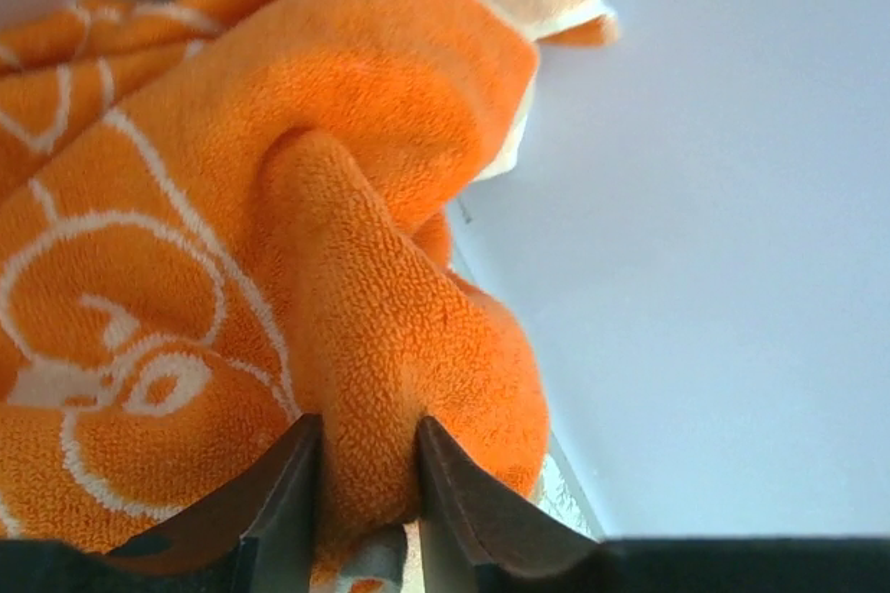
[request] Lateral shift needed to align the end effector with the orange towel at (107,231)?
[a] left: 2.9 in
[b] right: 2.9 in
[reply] [a]
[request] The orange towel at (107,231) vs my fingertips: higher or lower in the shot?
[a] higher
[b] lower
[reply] [a]
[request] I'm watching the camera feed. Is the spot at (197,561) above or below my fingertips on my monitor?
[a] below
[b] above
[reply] [a]
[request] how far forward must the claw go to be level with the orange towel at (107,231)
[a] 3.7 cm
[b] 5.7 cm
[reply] [b]
